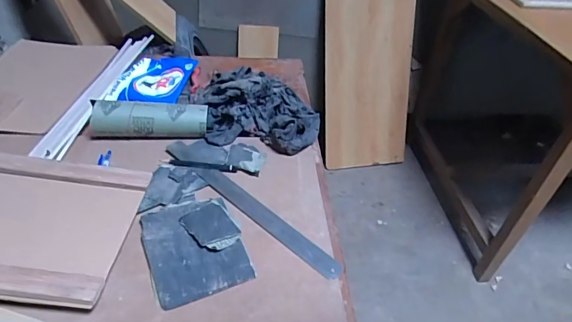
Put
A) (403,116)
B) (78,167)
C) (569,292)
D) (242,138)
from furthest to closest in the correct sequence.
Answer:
(403,116) → (569,292) → (242,138) → (78,167)

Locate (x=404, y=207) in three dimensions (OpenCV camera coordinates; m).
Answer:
(0.485, 0.188, 1.700)

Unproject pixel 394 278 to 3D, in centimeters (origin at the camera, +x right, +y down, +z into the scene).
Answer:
(36.6, 39.5, 140.7)

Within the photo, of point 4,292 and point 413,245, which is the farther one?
point 413,245

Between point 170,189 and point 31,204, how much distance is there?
0.583 ft

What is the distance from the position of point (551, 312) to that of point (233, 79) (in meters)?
1.30

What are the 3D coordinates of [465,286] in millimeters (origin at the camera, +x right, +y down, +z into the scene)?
(609, 426, 1410)

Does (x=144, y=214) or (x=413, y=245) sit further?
(x=413, y=245)

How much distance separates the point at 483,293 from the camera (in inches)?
54.74

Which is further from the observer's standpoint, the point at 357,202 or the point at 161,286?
the point at 357,202

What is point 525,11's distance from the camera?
122.1 centimetres

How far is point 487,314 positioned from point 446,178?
0.53 meters

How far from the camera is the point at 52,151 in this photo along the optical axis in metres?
0.63

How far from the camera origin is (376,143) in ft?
6.05

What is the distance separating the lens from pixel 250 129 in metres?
0.70

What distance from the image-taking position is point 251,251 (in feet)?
1.70

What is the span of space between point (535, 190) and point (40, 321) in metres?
1.19

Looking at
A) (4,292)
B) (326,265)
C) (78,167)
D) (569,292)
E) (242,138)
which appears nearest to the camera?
(4,292)

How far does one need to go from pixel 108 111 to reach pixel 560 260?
1.64m

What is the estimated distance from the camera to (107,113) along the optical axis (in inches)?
24.94

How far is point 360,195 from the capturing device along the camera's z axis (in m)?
1.71

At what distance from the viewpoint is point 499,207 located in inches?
65.33

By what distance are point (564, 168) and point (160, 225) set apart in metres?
1.08
